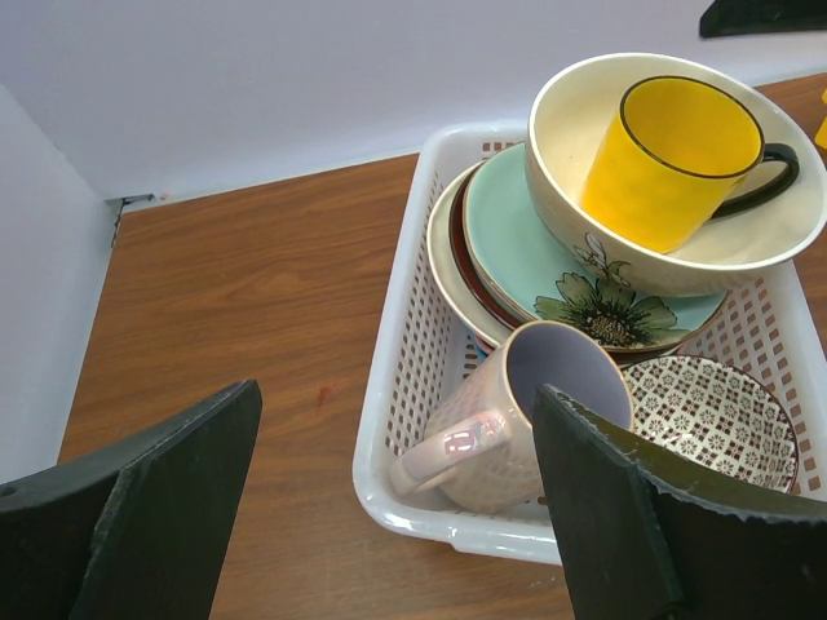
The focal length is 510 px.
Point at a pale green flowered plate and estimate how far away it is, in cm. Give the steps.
Pixel: (538, 280)
Endpoints: (466, 192), (675, 344)
Span in the image = √((675 − 466)² + (344 − 192)²) = 258 px
Actual span ≈ 17.7 cm
Depth = focal length × actual span ÷ span in the image = 510 × 17.7 ÷ 258 = 35.0 cm
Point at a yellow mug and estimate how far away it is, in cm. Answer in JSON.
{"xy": [681, 145], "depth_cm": 33.7}
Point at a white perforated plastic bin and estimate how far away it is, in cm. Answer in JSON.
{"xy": [765, 335], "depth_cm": 32.1}
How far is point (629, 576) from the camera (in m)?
0.08
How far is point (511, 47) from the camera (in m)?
0.55
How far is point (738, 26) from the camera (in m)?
0.27
